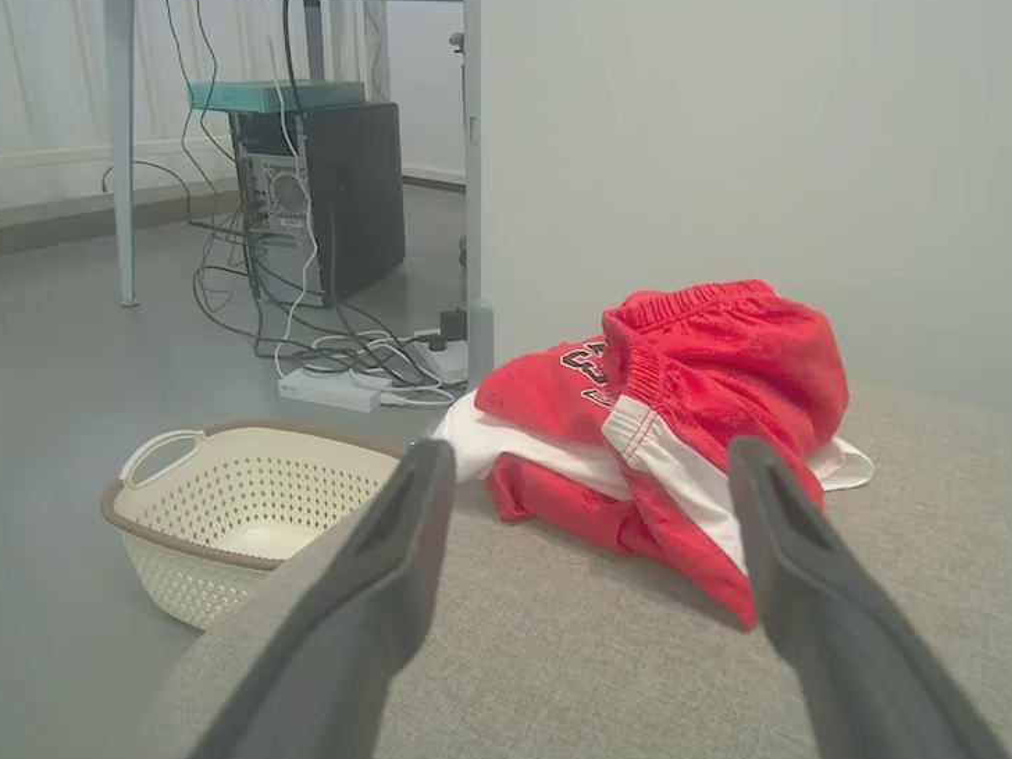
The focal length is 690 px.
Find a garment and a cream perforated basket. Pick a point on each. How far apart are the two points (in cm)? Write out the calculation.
Garment: at (637, 409), depth ≈ 26.6 cm
Cream perforated basket: at (266, 481), depth ≈ 83.5 cm
Difference in the image plane ≈ 43.8 cm
Depth difference = 83.5 − 26.6 = 56.9 cm
Total distance = √(difference in the image plane² + depth difference²) = √(43.8² + 56.9²) = 71.8 cm
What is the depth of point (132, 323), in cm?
150.9
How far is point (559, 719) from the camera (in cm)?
24.2
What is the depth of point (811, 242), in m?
0.78
